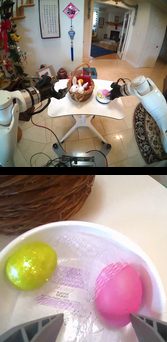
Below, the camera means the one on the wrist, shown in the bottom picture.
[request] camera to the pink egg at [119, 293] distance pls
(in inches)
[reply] 5in
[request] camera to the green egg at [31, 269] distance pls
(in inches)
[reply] 5in
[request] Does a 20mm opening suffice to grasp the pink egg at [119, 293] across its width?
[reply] No
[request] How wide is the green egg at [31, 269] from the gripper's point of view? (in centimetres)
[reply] 4cm
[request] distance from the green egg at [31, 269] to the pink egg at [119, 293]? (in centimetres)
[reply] 7cm
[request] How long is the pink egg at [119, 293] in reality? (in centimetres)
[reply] 6cm
